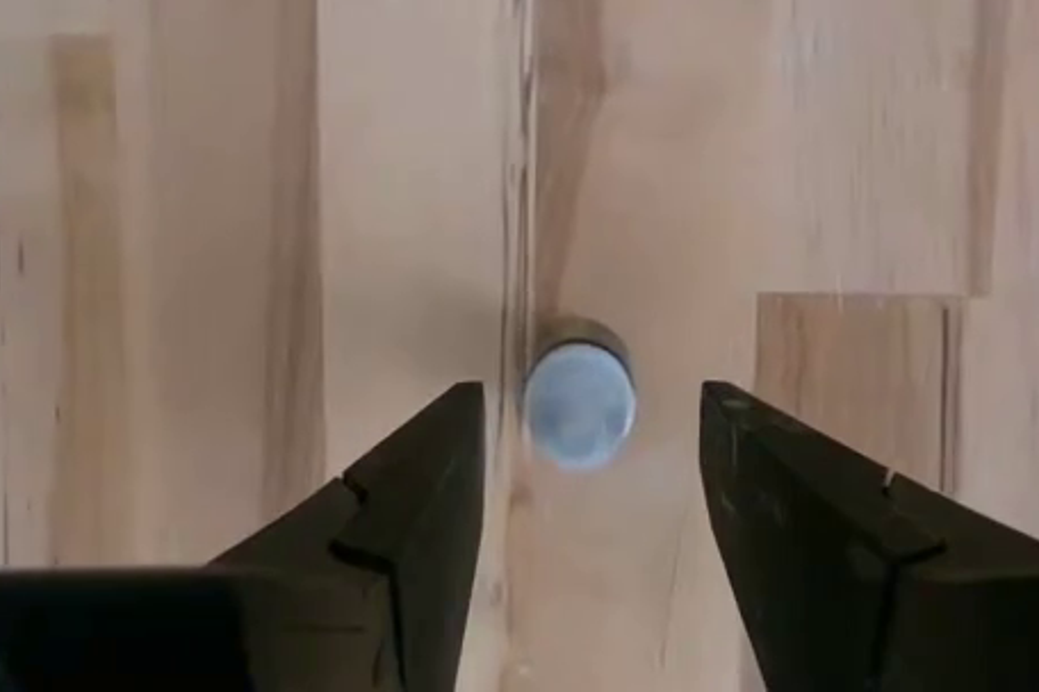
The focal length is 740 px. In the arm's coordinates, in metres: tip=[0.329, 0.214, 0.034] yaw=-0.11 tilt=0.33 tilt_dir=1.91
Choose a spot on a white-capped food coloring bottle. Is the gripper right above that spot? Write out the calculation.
White-capped food coloring bottle: pixel (579, 397)
Going straight down, the gripper lands at: (598, 404)
Error right in the image ≈ -0.002 m
Error up in the image ≈ 0.002 m
Image right, in the arm's axes = (cos(yaw), sin(yaw)) = (cos(-0.11), sin(-0.11)) = (0.994, -0.110)
Image up, in the arm's axes = (-sin(yaw), cos(yaw)) = (0.110, 0.994)
Move = error right × image right + error up × image up = -0.002 × (0.994, -0.110) + 0.002 × (0.110, 0.994) = (-0.002, 0.002) m
Target = tip + move = (0.329, 0.214) + (-0.002, 0.002) = (0.327, 0.216) m
Distance to move = √((-0.002)² + 0.002²) = 0.003 m
Lined up (within 0.02 m)? 0.003 < 0.02, so yes
